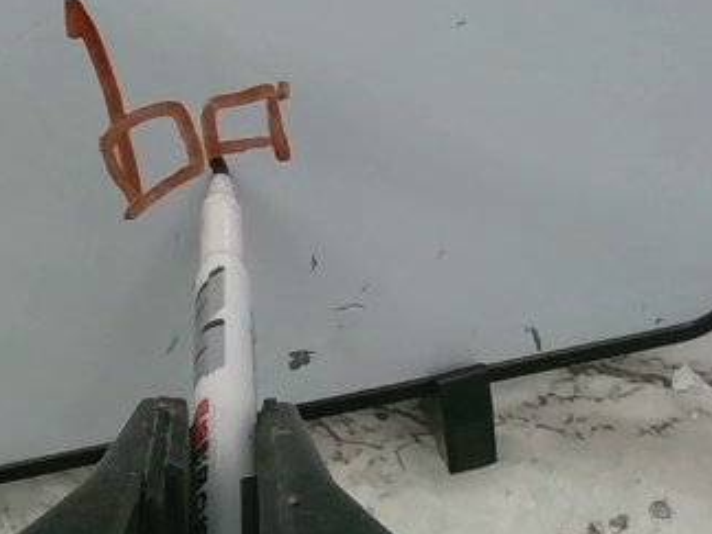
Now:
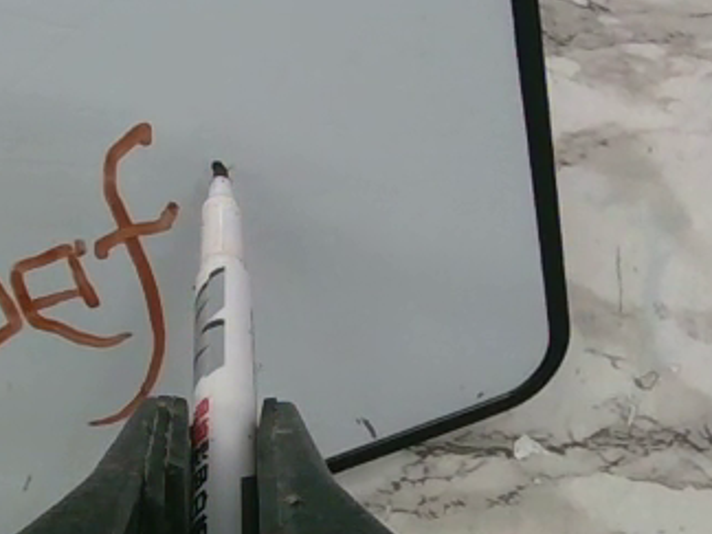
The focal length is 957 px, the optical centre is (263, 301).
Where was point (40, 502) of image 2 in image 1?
[184, 363]
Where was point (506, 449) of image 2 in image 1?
[664, 378]
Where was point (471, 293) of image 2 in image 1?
[681, 199]
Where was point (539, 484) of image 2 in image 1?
[695, 419]
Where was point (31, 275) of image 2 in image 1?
[225, 114]
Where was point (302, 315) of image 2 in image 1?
[499, 197]
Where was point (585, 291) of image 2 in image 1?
out of view
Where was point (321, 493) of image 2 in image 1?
on the gripper
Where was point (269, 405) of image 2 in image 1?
on the gripper
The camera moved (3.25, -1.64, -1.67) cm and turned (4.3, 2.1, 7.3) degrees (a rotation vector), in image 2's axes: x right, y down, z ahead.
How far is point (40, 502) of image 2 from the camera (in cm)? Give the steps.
In image 1: (184, 363)
Lens distortion: small
Corrected for the turn = (184, 363) rotated by (-4.3, -2.1, -7.3) degrees = (161, 448)
Parallax in x = 161 − 40 = 121 px
Pixels from centre = 161 − 263 = -102 px
Depth = (focal length × move right − pixels from centre × move ahead) / parallax = (957 × 3.25 − (-102) × (-1.67)) / 121 = (3110.25 − 170.34) / 121 = 2939.91 / 121 = 24.3 cm
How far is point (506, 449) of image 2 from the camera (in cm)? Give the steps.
In image 1: (664, 378)
Lens distortion: small
Corrected for the turn = (664, 378) rotated by (-4.3, -2.1, -7.3) degrees = (637, 400)
Parallax in x = 637 − 506 = 131 px
Pixels from centre = 637 − 263 = 374 px
Depth = (focal length × move right − pixels from centre × move ahead) / parallax = (957 × 3.25 − 374 × (-1.67)) / 131 = (3110.25 − (-624.58)) / 131 = 3734.83 / 131 = 28.5 cm
